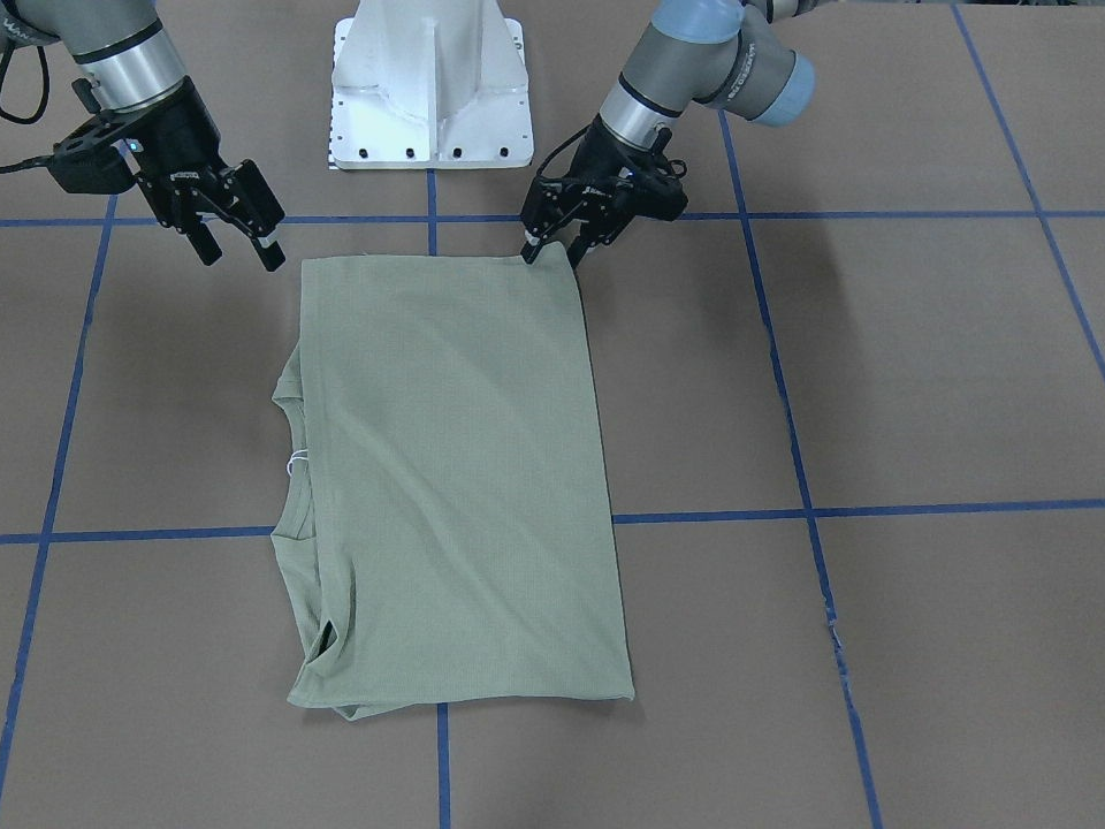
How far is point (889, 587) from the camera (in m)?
0.828
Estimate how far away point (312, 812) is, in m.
0.720
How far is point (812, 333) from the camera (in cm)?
95.8
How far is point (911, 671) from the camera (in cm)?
78.9
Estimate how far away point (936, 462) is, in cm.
88.9
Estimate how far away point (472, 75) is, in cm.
102.1
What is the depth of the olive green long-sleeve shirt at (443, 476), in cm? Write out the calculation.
Physical span ≈ 51.3 cm
Opposite edges: (426, 250), (460, 701)
Span in the image = √((460 − 426)² + (701 − 250)²) = 452 px
Focal length ≈ 790 px
Distance = focal length × physical span ÷ span in the image = 790 × 51.3 ÷ 452 = 89.7 cm
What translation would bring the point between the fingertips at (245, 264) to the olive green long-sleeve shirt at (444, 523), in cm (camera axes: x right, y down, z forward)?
19.3, 25.8, 3.0
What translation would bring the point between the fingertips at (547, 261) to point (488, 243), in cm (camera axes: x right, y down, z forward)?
-7.1, -2.9, 3.2
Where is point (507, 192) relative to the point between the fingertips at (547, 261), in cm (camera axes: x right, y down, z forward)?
-4.7, -10.2, 6.6
